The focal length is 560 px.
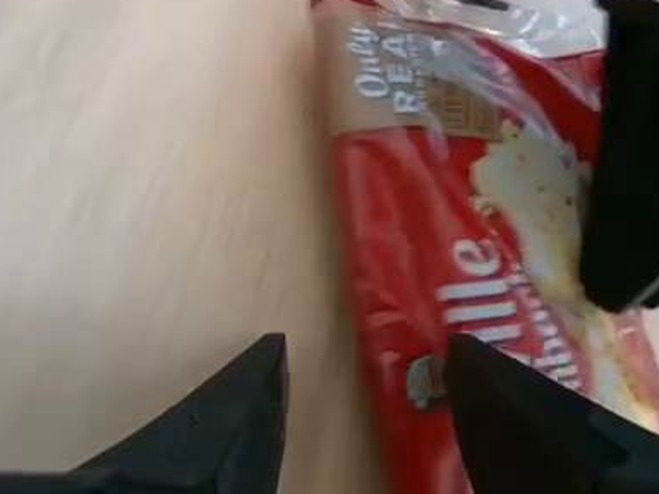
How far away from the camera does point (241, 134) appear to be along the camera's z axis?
109 mm

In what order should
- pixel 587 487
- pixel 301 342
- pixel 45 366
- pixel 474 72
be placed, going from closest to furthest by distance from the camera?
pixel 587 487, pixel 45 366, pixel 301 342, pixel 474 72

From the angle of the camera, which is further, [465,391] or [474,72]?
[474,72]

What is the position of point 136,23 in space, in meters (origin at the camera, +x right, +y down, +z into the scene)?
(-0.036, -0.041, 0.102)

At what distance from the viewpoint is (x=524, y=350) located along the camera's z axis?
0.114 meters

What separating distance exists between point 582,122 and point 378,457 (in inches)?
3.55

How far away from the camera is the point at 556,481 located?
6.7cm

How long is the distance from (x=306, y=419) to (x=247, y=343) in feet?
0.060

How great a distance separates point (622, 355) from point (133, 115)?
0.118 metres

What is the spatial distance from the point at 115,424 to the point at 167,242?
0.031 metres

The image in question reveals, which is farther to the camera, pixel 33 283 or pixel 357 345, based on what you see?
pixel 357 345

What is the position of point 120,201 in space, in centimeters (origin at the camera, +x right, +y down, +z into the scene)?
(-3.6, -0.8, 9.5)

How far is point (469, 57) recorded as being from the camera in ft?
0.420

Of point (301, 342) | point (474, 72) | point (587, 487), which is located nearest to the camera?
point (587, 487)

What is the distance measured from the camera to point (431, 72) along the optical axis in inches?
4.80

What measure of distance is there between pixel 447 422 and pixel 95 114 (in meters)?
0.084

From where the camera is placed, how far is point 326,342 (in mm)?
110

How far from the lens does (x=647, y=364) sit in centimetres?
13.6

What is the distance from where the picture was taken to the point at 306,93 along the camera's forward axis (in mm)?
119

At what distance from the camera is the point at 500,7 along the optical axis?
0.151m

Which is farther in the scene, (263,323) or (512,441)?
(263,323)

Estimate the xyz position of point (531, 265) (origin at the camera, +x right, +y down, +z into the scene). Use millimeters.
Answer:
(43, 4, 120)

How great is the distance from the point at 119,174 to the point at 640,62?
4.01 inches
